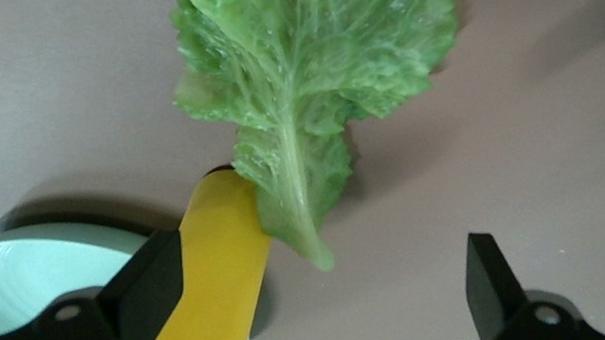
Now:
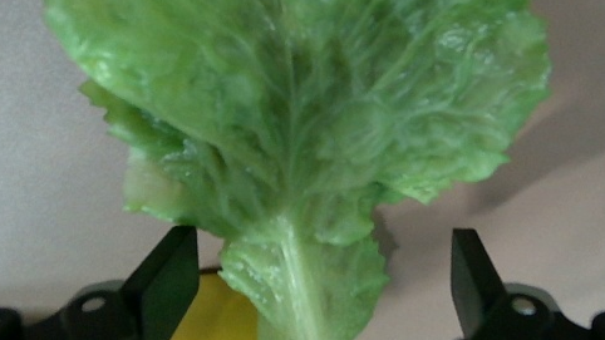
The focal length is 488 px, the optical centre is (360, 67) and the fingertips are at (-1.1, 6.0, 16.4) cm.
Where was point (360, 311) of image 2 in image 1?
[331, 192]
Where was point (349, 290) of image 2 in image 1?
[325, 172]
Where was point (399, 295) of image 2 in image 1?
[362, 198]
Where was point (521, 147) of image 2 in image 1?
[442, 95]
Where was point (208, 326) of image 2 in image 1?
[226, 196]
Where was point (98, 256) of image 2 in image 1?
[150, 150]
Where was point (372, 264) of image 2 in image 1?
[341, 158]
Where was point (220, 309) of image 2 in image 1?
[233, 190]
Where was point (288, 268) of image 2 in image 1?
[286, 145]
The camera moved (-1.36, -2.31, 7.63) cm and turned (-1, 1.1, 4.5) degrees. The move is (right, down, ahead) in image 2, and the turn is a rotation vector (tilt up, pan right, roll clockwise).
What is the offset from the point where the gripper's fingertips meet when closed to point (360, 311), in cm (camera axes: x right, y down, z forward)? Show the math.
Match in image 1: (331, 192)
Lens distortion: small
Without the rotation = (331, 192) rotated by (1, -1.1, -4.5) degrees = (331, 185)
Disparity in y = 185 - 311 = -126 px
Pixels from centre = 185 - 67 = 118 px
Depth = (focal length * move down - pixels from centre * move ahead) / disparity = (488 * (-2.31) - 118 * 7.63) / (-126) = (-1127.28 - 900.34) / (-126) = -2027.62 / (-126) = 16.1 cm
Right of the camera = (x - centre x) * depth / focal length = (360 - 360) * 16.1 / 488 = 0.0 cm
Down from the camera = (y - centre y) * depth / focal length = (311 - 67) * 16.1 / 488 = 8.1 cm
From the fingertips = (right, down, depth) - fingertips = (0.0, 8.1, 16.1) - (-1.1, 6.0, 16.4) = (1.1, 2.1, -0.3) cm
Is that point where the fingertips would close? no
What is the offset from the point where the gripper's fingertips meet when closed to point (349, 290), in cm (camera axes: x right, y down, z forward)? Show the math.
Match in image 1: (325, 172)
Lens distortion: small
Without the rotation = (325, 172) rotated by (1, -1.1, -4.5) degrees = (324, 166)
Disparity in y = 166 - 290 = -124 px
Pixels from centre = 166 - 67 = 99 px
Depth = (focal length * move down - pixels from centre * move ahead) / disparity = (488 * (-2.31) - 99 * 7.63) / (-124) = (-1127.28 - 755.37) / (-124) = -1882.65 / (-124) = 15.2 cm
Right of the camera = (x - centre x) * depth / focal length = (349 - 360) * 15.2 / 488 = -0.3 cm
Down from the camera = (y - centre y) * depth / focal length = (290 - 67) * 15.2 / 488 = 6.9 cm
From the fingertips = (right, down, depth) - fingertips = (-0.3, 6.9, 15.2) - (-1.1, 6.0, 16.4) = (0.8, 0.9, -1.2) cm
Is that point where the fingertips would close? yes
